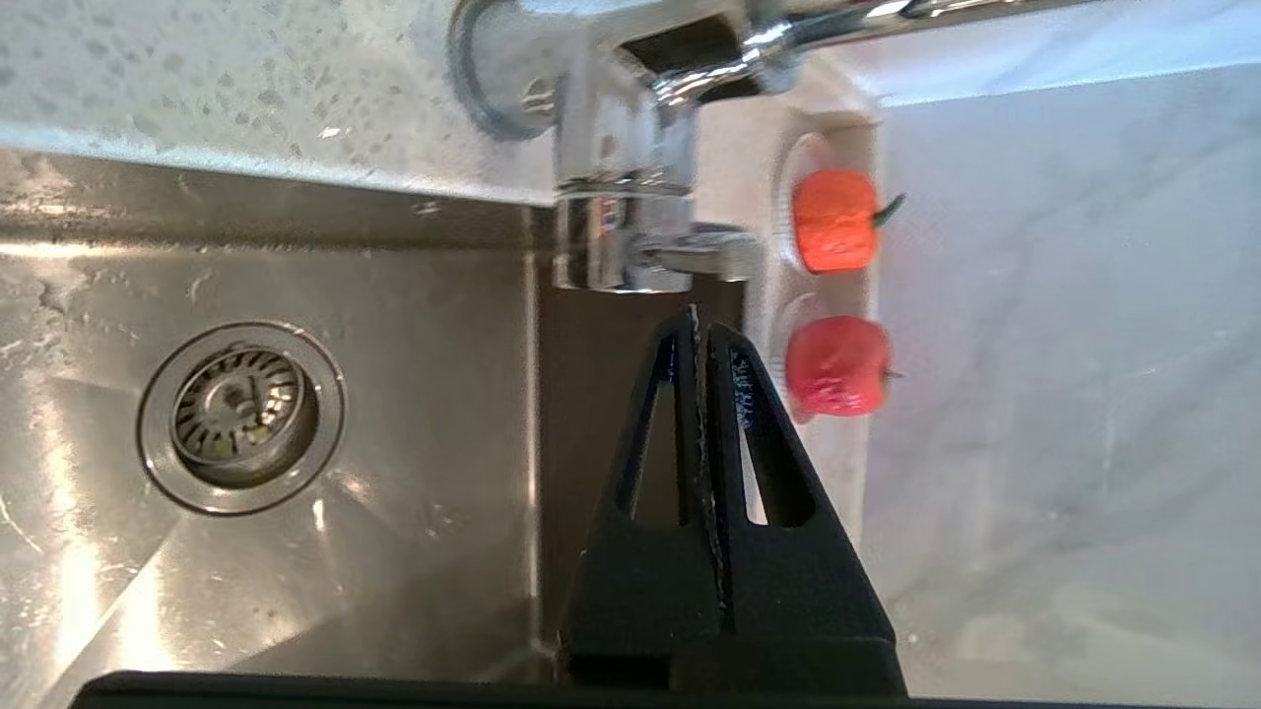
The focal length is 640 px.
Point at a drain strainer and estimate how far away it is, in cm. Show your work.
Position in the image: (242, 400)
Endpoints: (241, 325), (241, 512)
Span in the image = 512 − 325 = 187 px
True span ≈ 11.4 cm
Depth = focal length × true span ÷ span in the image = 640 × 11.4 ÷ 187 = 39.0 cm
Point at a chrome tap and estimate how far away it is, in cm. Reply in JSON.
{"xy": [611, 75], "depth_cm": 21.7}
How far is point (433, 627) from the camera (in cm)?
51.8
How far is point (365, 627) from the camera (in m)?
0.464
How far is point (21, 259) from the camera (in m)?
0.297
